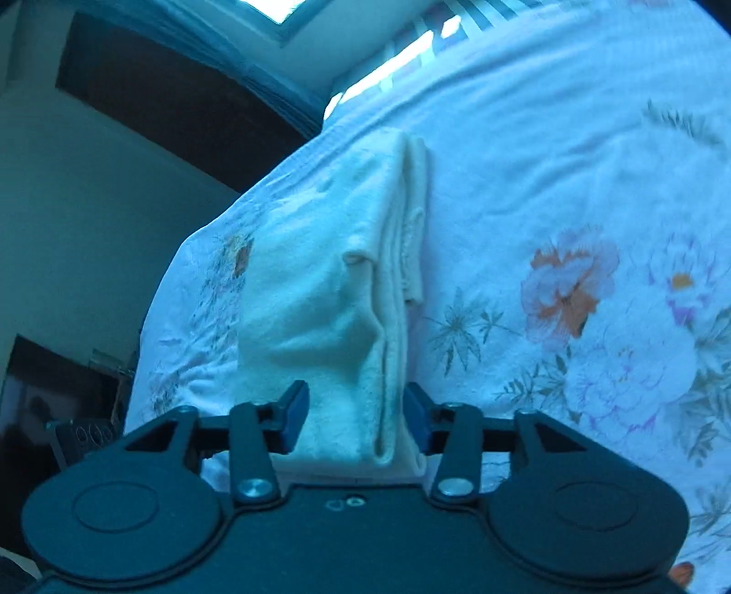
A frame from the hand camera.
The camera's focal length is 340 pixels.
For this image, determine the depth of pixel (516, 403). 5.9 inches
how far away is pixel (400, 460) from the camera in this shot 6.0 inches
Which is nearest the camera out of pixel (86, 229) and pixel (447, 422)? pixel (447, 422)
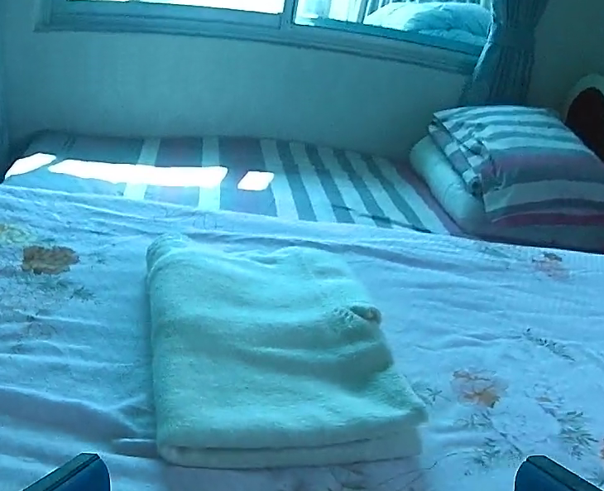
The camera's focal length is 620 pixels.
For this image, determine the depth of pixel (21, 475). 13.2 inches
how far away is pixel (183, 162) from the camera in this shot 76.0 inches
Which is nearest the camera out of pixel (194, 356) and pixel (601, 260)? pixel (194, 356)
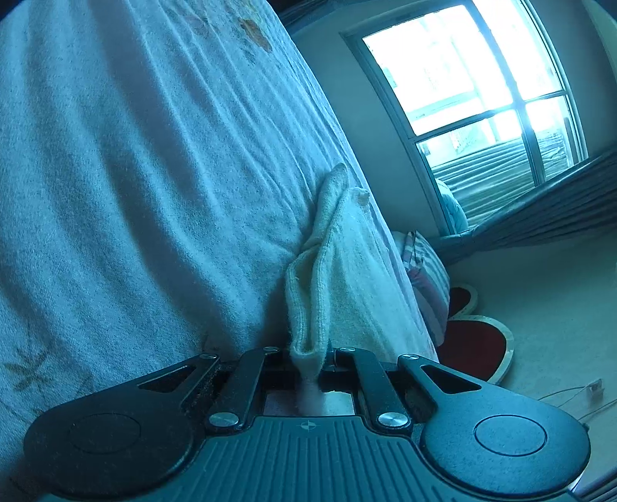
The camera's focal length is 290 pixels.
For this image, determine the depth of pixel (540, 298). 59.5 inches
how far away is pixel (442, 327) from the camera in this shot 56.1 inches
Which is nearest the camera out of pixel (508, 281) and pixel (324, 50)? pixel (324, 50)
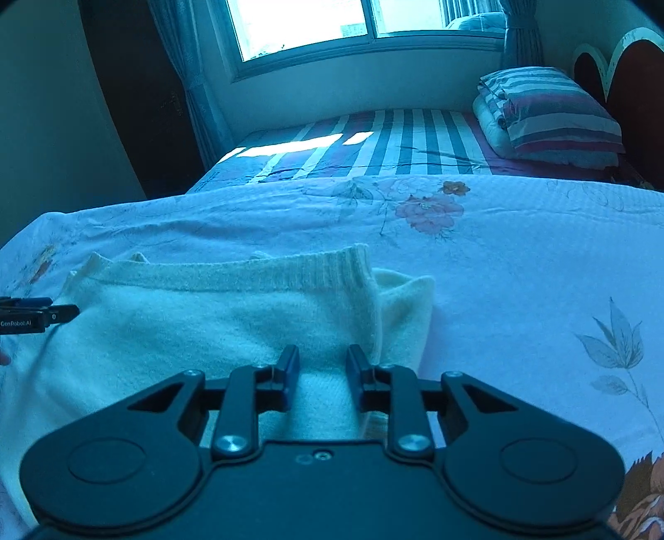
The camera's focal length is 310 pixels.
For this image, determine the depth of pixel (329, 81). 58.4 inches
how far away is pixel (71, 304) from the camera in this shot 9.8 inches
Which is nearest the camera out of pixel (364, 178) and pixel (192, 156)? pixel (364, 178)
